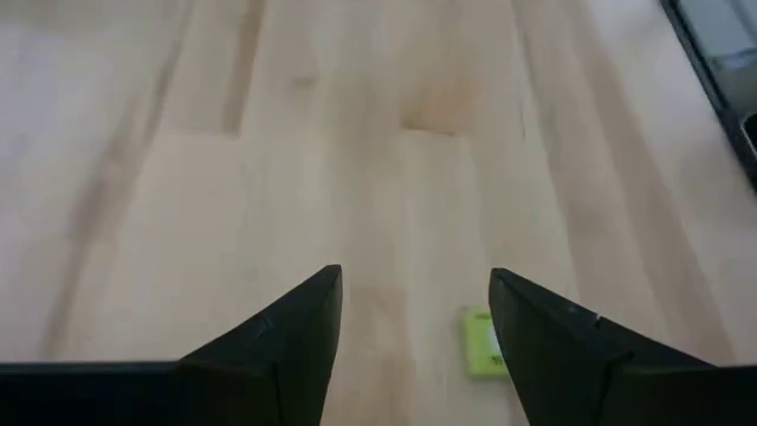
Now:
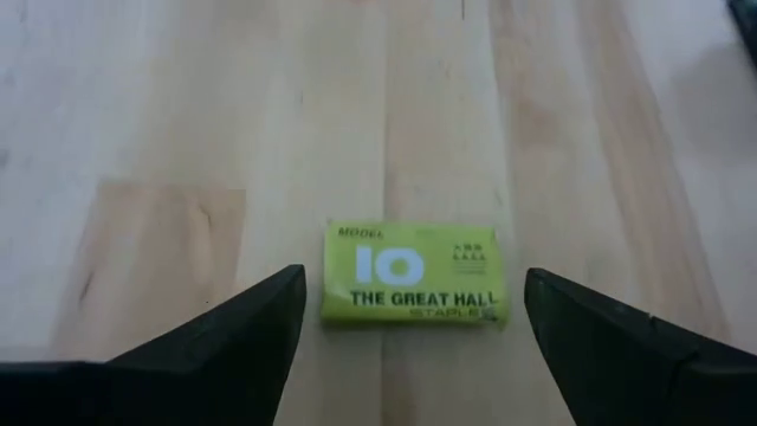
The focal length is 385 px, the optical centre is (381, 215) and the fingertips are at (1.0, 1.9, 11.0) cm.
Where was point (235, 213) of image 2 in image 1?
[401, 307]
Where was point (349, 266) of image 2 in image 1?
[486, 341]
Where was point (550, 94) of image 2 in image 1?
[592, 196]
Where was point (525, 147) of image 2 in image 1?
[580, 240]
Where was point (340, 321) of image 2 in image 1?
[478, 375]
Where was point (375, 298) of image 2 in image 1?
[504, 360]
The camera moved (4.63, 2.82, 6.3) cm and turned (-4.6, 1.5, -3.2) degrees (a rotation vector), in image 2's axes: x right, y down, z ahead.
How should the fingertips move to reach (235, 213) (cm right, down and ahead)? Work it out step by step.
Same point in image 1: (401, 307)
Lens distortion: small
Corrected for the turn = (401, 307) rotated by (4.6, -1.5, 3.2) degrees = (386, 275)
Parallax in x = 386 - 235 = 151 px
Pixels from centre = 386 - 381 = 5 px
Depth = (focal length * move right - pixels from centre * move ahead) / parallax = (385 * 4.63 - 5 * 6.3) / 151 = (1782.55 - 31.5) / 151 = 1751.05 / 151 = 11.6 cm
Right of the camera = (x - centre x) * depth / focal length = (235 - 381) * 11.6 / 385 = -4.4 cm
Down from the camera = (y - centre y) * depth / focal length = (213 - 215) * 11.6 / 385 = -0.1 cm
Offset = (right, down, depth) - fingertips = (-4.4, -0.1, 11.6) - (1.0, 1.9, 11.0) = (-5.4, -2.0, 0.6) cm
Would the fingertips close on that exact spot? no
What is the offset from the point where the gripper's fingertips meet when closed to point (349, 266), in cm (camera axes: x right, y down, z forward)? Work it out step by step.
Same point in image 1: (486, 341)
Lens distortion: small
Corrected for the turn = (486, 341) rotated by (4.6, -1.5, 3.2) degrees = (467, 312)
Parallax in x = 467 - 349 = 118 px
Pixels from centre = 467 - 381 = 86 px
Depth = (focal length * move right - pixels from centre * move ahead) / parallax = (385 * 4.63 - 86 * 6.3) / 118 = (1782.55 - 541.8) / 118 = 1240.75 / 118 = 10.5 cm
Right of the camera = (x - centre x) * depth / focal length = (349 - 381) * 10.5 / 385 = -0.9 cm
Down from the camera = (y - centre y) * depth / focal length = (266 - 215) * 10.5 / 385 = 1.4 cm
Offset = (right, down, depth) - fingertips = (-0.9, 1.4, 10.5) - (1.0, 1.9, 11.0) = (-1.9, -0.5, -0.5) cm
Would the fingertips close on that exact spot? yes
